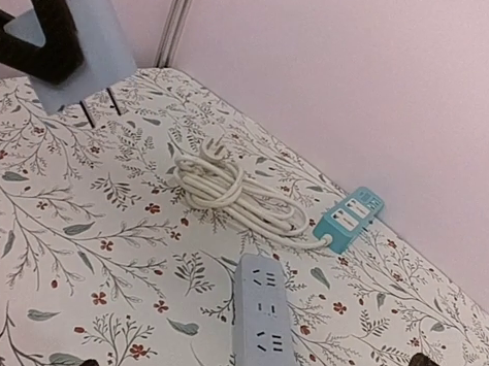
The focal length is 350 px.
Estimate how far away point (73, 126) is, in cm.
45.4
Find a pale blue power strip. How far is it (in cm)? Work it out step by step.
Location: (344, 223)
Edge pixels: (335, 205), (361, 230)
Size in pixels = sqrt((361 - 335)^2 + (230 - 205)^2) = 36 px
True size: about 5.0 cm
Distance from the camera = focal length * true size / size in pixels = 350 * 5.0 / 36 = 48.6 cm
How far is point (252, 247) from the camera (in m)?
0.397
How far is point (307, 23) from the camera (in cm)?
54.9
